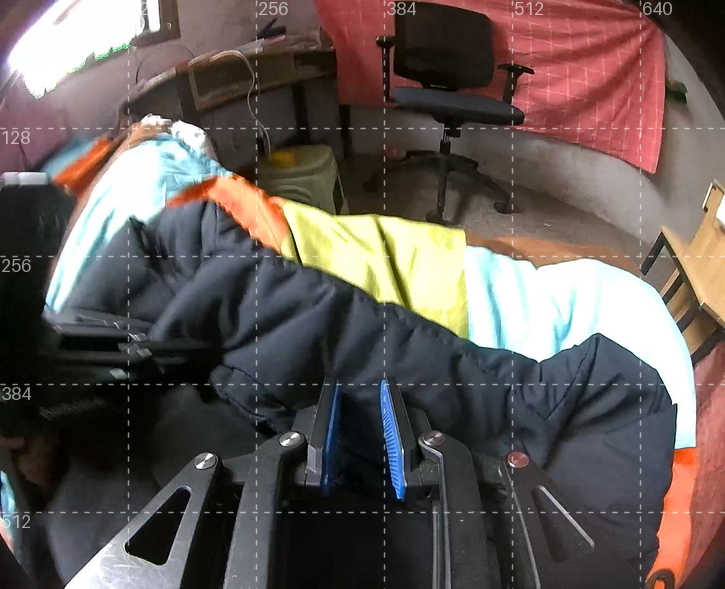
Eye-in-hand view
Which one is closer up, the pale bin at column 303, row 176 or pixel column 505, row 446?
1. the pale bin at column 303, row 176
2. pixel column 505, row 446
2
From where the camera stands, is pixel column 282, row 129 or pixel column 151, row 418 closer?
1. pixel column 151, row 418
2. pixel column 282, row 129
1
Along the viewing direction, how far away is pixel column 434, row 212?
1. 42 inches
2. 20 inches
1
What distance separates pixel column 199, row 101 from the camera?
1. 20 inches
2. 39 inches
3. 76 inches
1
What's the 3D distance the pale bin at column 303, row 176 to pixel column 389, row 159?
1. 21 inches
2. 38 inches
2
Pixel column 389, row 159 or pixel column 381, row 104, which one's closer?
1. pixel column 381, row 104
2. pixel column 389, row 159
1
